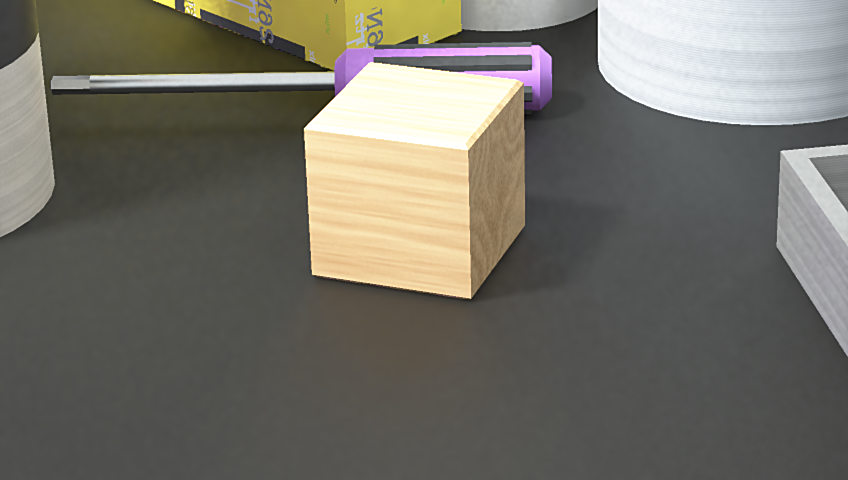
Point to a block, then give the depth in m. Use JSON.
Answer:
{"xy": [416, 179], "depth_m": 0.520}

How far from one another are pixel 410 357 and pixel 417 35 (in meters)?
0.168

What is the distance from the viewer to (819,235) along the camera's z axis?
0.515 meters

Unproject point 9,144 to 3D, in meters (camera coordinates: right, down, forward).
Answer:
(-0.095, -0.022, 0.558)

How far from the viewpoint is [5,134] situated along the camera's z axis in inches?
21.90

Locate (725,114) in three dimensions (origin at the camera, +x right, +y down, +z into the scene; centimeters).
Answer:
(7.6, -3.1, 60.9)

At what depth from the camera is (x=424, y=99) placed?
534 millimetres

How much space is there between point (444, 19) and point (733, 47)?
0.095m

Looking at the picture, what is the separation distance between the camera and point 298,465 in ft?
1.546

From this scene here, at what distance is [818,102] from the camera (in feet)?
1.989

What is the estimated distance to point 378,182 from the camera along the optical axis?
0.523 m

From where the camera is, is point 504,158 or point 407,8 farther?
point 407,8

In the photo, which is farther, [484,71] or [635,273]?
[484,71]

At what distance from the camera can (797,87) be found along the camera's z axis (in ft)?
1.980

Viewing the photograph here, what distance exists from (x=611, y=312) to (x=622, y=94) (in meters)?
0.118

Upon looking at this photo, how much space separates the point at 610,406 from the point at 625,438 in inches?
0.49

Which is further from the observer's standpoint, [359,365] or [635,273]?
[635,273]

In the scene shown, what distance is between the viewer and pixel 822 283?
516mm
